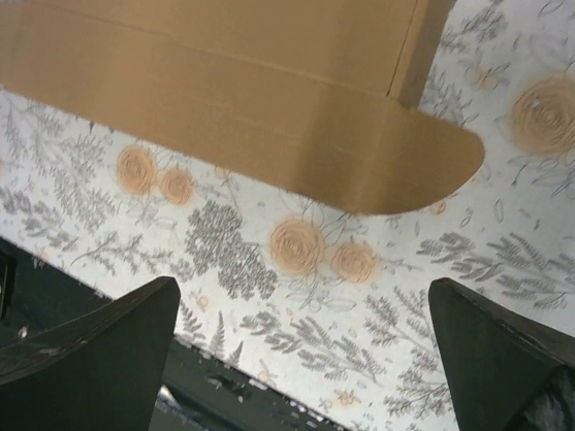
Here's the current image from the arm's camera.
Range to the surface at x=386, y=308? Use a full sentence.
The surface at x=386, y=308 has a depth from the camera of 286 mm.
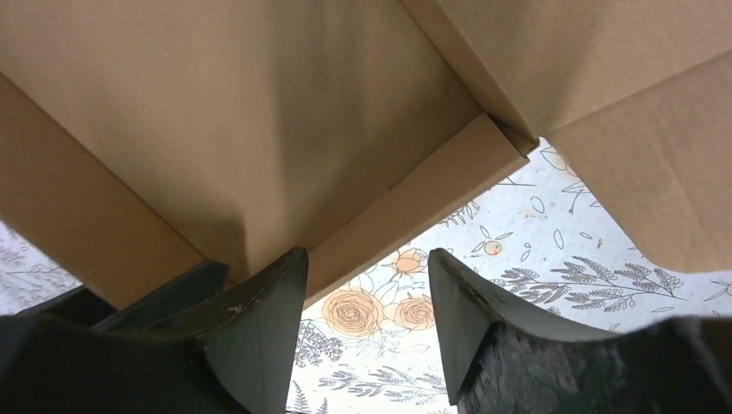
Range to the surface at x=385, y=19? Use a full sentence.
The surface at x=385, y=19 has a depth from the camera of 164 mm.
